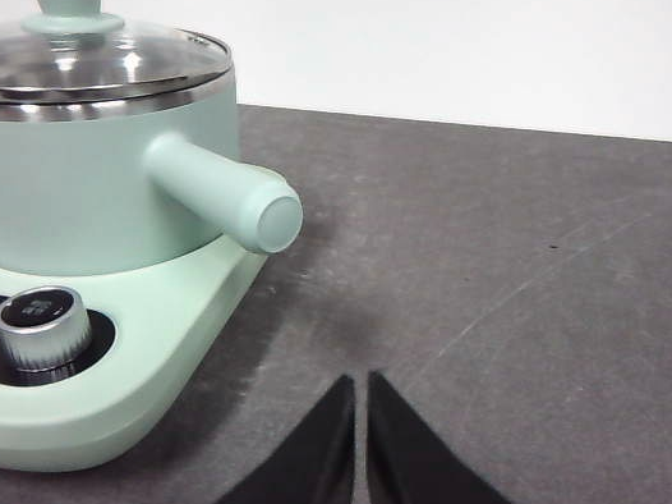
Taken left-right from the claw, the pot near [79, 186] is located 0.13 metres to the left.
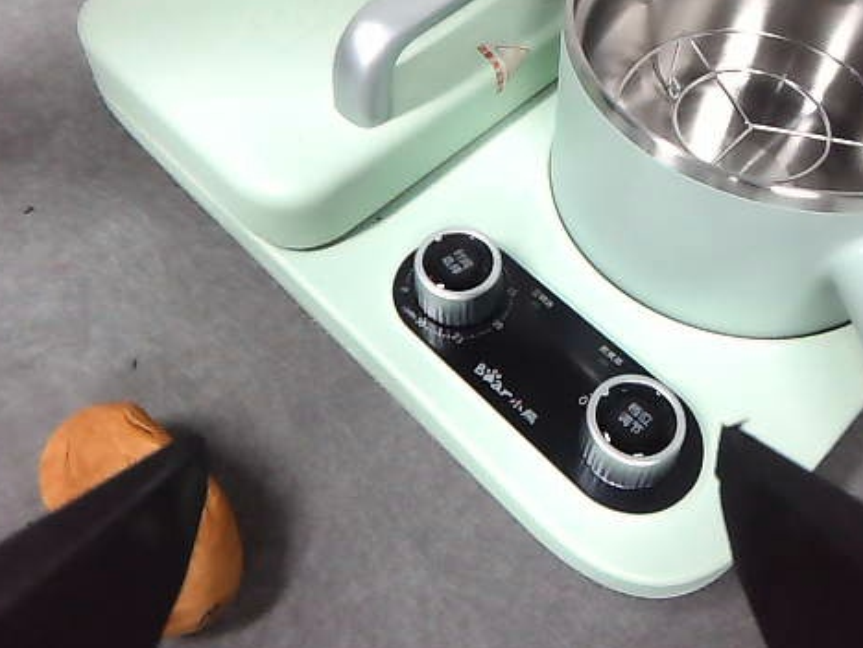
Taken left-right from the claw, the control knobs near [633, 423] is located 0.06 metres to the right.
